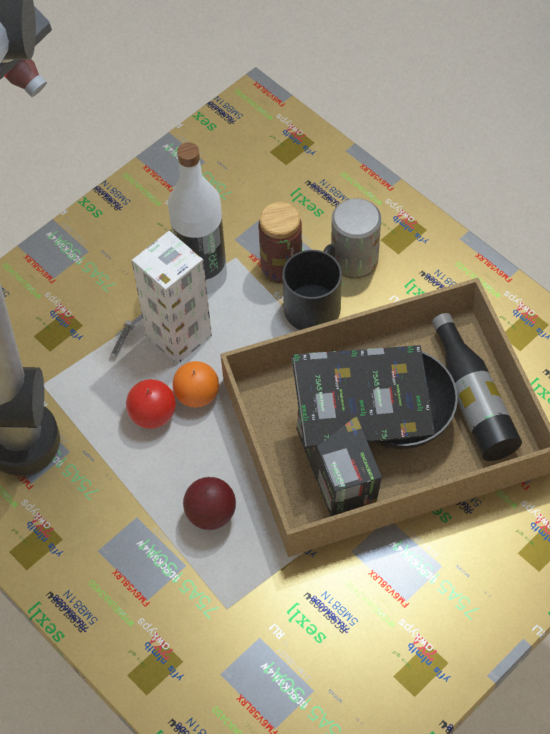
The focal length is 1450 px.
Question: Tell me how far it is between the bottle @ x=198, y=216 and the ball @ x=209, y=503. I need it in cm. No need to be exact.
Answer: Approx. 41 cm

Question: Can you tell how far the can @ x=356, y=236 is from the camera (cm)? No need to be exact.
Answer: Approx. 216 cm

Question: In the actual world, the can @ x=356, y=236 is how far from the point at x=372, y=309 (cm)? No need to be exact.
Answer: Approx. 11 cm

